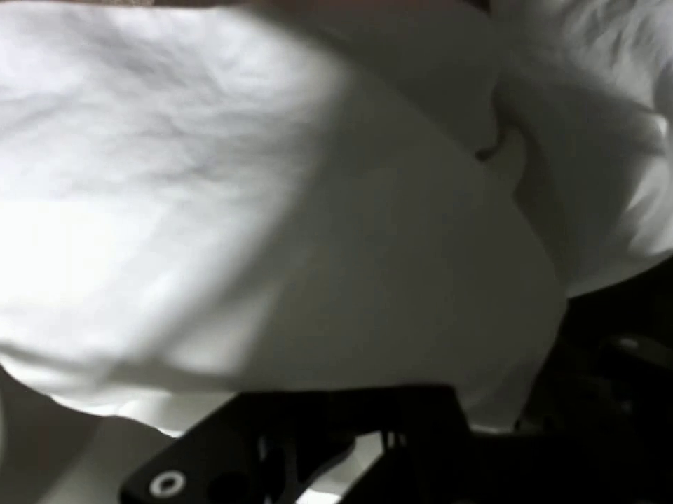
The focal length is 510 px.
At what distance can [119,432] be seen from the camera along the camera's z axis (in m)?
0.416

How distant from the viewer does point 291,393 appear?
10.9 cm

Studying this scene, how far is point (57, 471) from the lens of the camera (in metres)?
0.358

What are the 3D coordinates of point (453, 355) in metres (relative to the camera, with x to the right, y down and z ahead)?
(0.024, 0.022, 0.107)

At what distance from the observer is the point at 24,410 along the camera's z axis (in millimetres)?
426

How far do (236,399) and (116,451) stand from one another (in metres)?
0.350

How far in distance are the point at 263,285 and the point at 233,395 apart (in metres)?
0.024

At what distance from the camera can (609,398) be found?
0.097m

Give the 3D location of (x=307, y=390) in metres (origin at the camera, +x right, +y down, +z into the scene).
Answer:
(-0.006, 0.029, 0.106)

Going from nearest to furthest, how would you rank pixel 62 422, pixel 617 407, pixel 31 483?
pixel 617 407 < pixel 31 483 < pixel 62 422

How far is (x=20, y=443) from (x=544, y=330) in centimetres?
42.1

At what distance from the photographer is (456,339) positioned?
108mm

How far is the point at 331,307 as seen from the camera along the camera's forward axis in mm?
105

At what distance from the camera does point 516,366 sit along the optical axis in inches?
4.36

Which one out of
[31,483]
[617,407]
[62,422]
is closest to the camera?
[617,407]

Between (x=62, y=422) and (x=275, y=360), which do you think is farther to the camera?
(x=62, y=422)

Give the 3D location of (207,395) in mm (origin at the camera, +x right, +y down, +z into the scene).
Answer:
(-27, 30, 109)

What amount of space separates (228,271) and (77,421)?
382mm

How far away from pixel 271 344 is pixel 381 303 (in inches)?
0.94

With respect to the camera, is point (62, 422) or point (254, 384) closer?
point (254, 384)

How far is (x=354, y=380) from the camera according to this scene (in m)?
0.103
